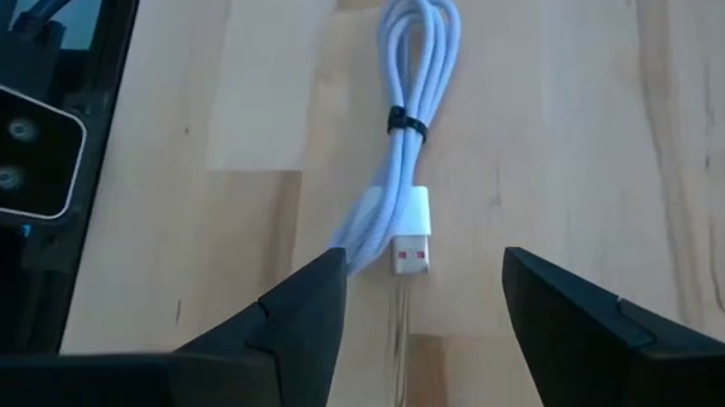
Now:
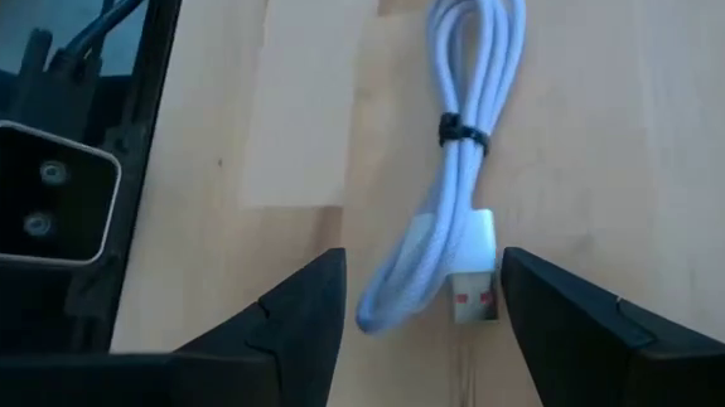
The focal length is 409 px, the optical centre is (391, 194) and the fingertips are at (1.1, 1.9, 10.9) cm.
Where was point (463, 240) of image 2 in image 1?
[405, 209]
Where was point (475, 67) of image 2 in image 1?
[419, 71]
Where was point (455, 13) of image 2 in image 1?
[404, 22]
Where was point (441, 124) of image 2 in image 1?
[390, 115]
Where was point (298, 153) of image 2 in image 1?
[261, 124]
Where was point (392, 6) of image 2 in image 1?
[348, 4]
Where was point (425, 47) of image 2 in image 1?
[377, 46]
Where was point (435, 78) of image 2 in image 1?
[386, 76]
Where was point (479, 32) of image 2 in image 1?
[423, 42]
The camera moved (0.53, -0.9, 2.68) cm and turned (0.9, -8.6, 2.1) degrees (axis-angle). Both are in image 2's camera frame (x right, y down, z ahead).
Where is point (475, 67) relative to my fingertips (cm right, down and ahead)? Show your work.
Match in image 1: (419, 71)
Lens distortion: small
With the camera's turn undone = (419, 71) rotated by (-0.9, 8.6, -2.1) degrees = (477, 73)
Parallax in y = 73 - 67 = 6 px, too small to triangulate
Estimated depth ≈ 11.8 cm
Right of the camera = (x - centre x) · depth / focal length = (475 - 391) · 11.8 / 409 = 2.4 cm
Down from the camera = (y - centre y) · depth / focal length = (67 - 194) · 11.8 / 409 = -3.7 cm
From the fingertips = (right, down, depth) - fingertips = (2.4, -3.7, 11.8) - (1.1, 1.9, 10.9) = (1.3, -5.6, 0.9) cm
Between the fingers? no
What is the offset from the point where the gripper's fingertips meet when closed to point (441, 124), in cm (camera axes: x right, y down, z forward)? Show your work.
Match in image 1: (390, 115)
Lens distortion: small
With the camera's turn undone = (390, 115) rotated by (-0.9, 8.6, -2.1) degrees = (449, 120)
Parallax in x = 449 - 441 = 8 px, too small to triangulate
Estimated depth ≈ 11.5 cm
Right of the camera = (x - centre x) · depth / focal length = (441 - 391) · 11.5 / 409 = 1.4 cm
Down from the camera = (y - centre y) · depth / focal length = (124 - 194) · 11.5 / 409 = -2.0 cm
From the fingertips = (right, down, depth) - fingertips = (1.4, -2.0, 11.5) - (1.1, 1.9, 10.9) = (0.3, -3.9, 0.6) cm
Between the fingers? no
